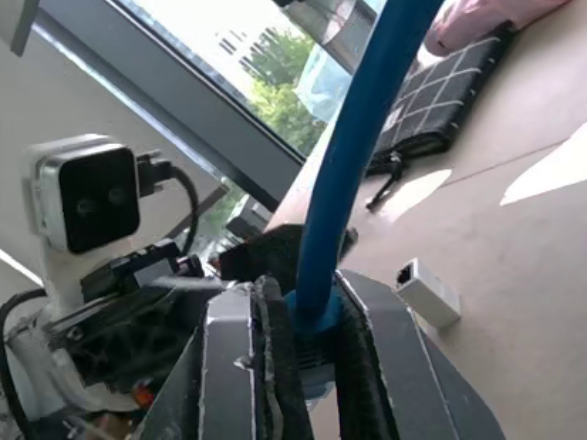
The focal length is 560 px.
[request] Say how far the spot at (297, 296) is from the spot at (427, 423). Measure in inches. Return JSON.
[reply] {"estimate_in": 1.1}
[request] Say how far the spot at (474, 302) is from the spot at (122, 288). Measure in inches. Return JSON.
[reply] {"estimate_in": 7.6}
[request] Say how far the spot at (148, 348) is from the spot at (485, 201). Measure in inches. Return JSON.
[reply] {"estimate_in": 9.9}
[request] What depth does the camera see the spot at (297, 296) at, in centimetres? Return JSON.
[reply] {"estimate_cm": 8.6}
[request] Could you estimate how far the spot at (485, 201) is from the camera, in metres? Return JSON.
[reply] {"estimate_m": 0.376}
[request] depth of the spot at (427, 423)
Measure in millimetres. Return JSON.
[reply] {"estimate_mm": 63}
